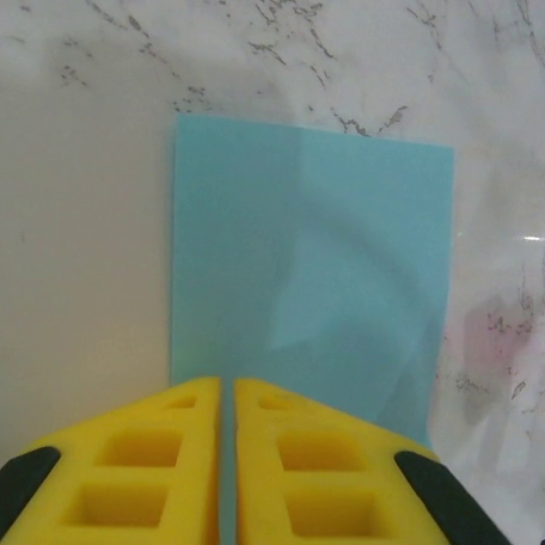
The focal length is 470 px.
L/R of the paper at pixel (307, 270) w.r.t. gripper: Right
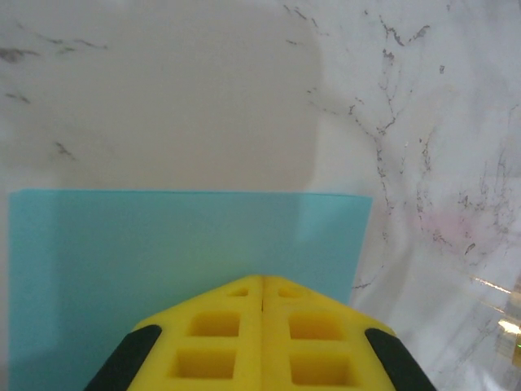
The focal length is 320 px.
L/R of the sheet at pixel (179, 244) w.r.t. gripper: Left
